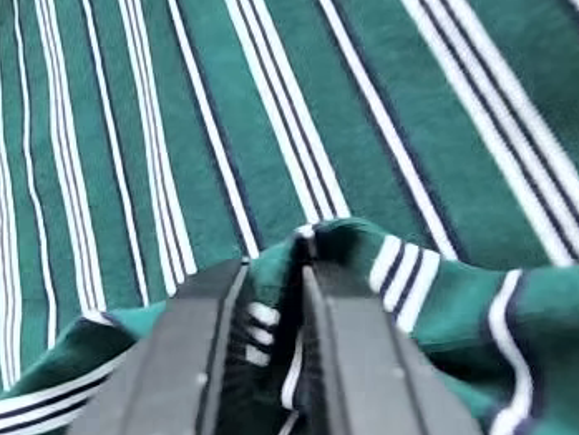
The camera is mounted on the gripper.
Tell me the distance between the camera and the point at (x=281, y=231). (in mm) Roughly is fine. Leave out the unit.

122

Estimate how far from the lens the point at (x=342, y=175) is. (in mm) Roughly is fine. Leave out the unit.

118

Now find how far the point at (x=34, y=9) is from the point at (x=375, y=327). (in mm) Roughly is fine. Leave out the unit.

205

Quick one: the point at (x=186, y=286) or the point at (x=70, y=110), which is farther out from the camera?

point at (x=70, y=110)

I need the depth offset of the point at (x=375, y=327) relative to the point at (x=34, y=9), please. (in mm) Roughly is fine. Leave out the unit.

-134

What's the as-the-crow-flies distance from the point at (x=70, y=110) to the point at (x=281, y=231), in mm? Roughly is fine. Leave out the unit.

102

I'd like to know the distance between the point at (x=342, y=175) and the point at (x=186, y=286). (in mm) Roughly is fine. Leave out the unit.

51

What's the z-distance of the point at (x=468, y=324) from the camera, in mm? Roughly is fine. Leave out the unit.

76

